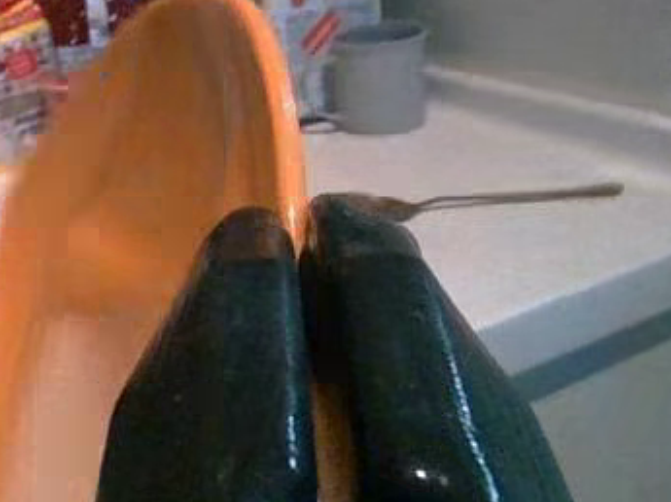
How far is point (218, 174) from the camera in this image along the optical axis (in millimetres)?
165

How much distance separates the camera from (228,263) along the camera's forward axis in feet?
0.25

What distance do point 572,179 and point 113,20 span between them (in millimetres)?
407

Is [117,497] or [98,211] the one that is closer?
[117,497]

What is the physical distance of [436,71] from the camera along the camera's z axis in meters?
0.74

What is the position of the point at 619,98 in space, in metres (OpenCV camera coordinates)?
(0.198, -0.109, 0.577)

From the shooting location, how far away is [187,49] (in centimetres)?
16.9

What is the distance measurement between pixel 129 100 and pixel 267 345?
14.4 cm

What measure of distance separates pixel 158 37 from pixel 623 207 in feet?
1.31

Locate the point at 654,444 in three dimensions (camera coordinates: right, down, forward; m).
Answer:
(0.198, 0.120, 0.544)

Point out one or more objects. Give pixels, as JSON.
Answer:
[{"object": "orange plate", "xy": [135, 281]}]

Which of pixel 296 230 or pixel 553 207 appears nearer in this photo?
pixel 296 230

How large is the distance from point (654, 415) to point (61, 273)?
0.43 meters

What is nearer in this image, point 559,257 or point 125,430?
point 125,430

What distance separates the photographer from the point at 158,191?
7.48 inches

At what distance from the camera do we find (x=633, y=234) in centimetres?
47.9

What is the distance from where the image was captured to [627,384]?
504 mm

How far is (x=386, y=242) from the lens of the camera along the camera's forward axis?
0.08 meters
